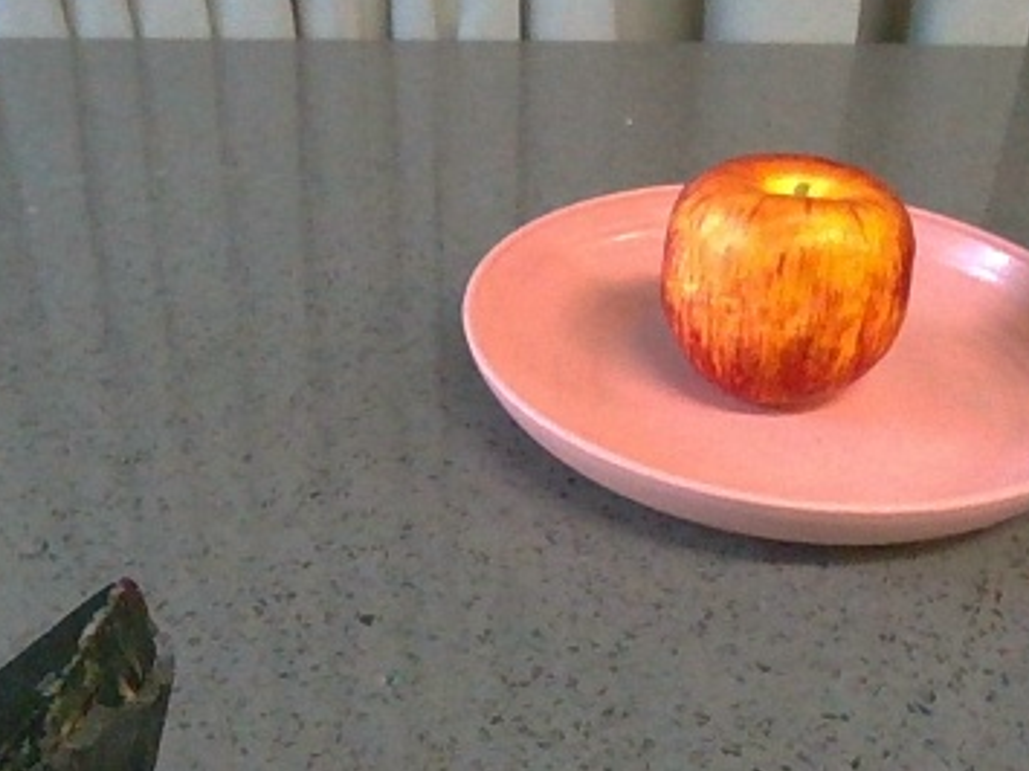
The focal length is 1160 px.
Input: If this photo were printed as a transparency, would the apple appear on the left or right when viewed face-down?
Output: left
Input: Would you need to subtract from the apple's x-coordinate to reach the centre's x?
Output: yes
